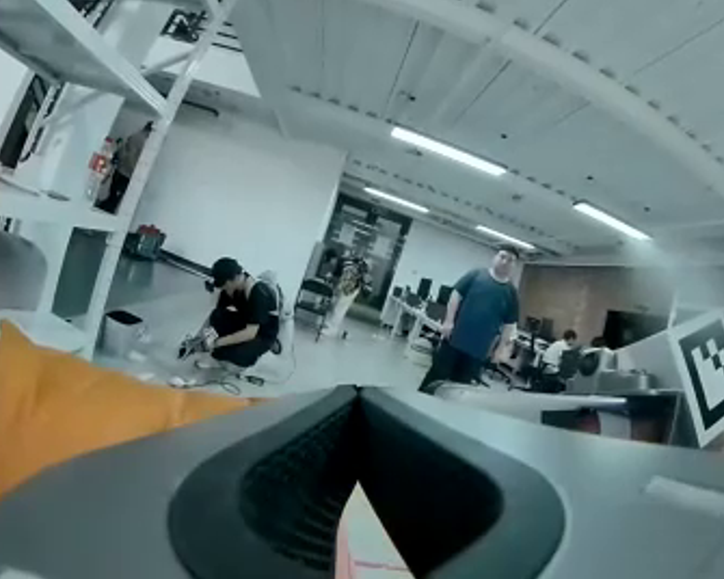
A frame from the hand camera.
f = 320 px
If you measured from the camera, would the point at [372, 33] or the point at [552, 137] be closer?
Answer: The point at [372, 33] is closer to the camera.
The point at [567, 340] and the point at [392, 333]: distance? [metres]
Answer: Approximately 2.70 m.
What depth does the camera see the point at [653, 288] at? [metres]
Answer: That's 3.67 m.
Is it the case that the point at [111, 340] is closer to the camera than the point at [567, 340]? Reply YES or NO.
Answer: YES
What's the range from the camera to the point at [392, 333]? [metres]
Answer: It's 5.17 m away.
